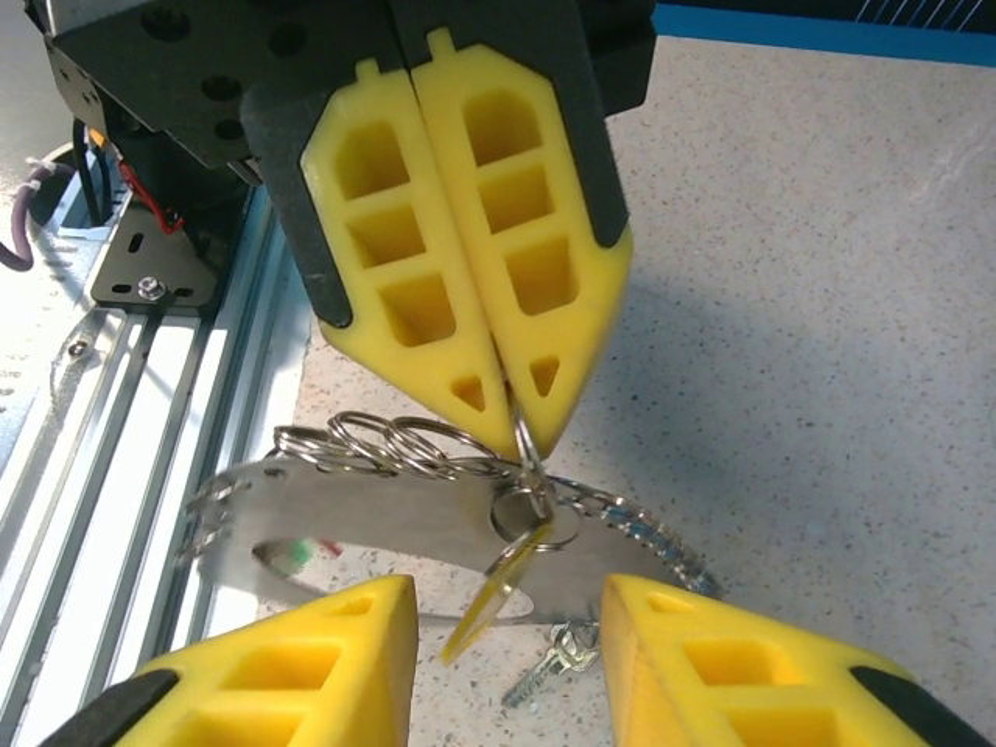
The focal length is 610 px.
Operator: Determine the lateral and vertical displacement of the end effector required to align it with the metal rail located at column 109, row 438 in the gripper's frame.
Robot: Left: 20.4 centimeters, then down: 9.2 centimeters.
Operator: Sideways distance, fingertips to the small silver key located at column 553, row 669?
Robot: Right: 2.2 centimeters.
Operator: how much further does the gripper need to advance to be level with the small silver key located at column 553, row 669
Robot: About 12.2 centimeters.
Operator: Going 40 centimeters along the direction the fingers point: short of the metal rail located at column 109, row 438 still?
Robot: No.
